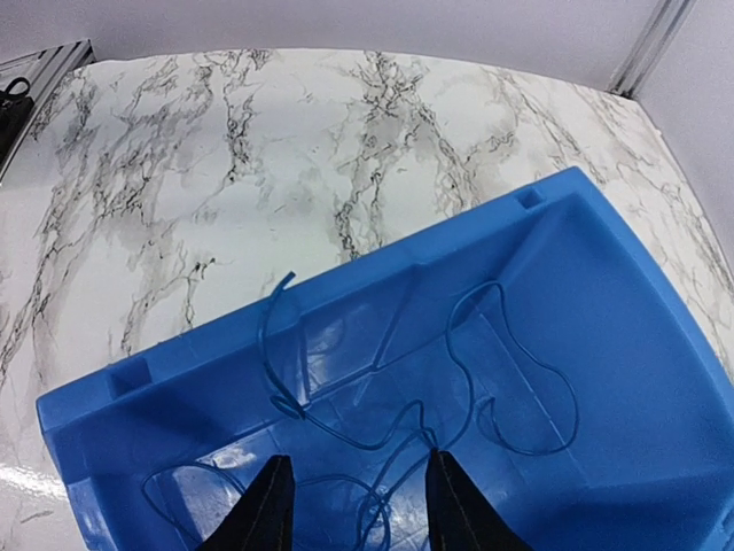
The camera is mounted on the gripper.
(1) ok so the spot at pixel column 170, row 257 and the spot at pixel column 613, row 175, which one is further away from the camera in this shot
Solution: The spot at pixel column 613, row 175
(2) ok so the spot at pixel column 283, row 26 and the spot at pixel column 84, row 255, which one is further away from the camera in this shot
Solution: The spot at pixel column 283, row 26
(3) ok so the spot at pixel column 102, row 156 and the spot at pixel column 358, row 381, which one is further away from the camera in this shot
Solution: The spot at pixel column 102, row 156
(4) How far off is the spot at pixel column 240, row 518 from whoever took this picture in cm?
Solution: 6.4 cm
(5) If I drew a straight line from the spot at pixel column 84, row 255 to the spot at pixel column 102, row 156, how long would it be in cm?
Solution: 9.4 cm
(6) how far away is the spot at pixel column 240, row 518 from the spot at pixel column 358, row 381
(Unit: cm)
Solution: 13.7 cm
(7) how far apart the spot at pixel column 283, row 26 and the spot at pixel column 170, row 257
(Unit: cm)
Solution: 30.5 cm
